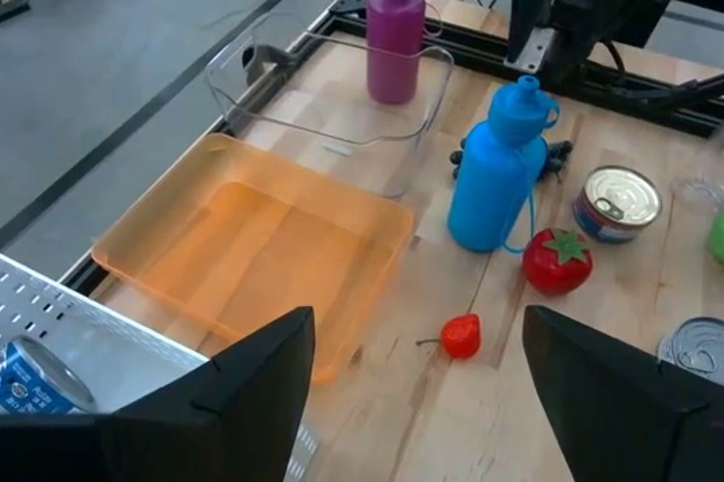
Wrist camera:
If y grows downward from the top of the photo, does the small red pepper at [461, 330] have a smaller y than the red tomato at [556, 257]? no
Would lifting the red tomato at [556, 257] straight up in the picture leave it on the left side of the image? no
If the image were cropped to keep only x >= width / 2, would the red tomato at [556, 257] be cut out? no
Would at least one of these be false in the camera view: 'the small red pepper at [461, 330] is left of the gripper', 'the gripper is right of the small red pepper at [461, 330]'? yes
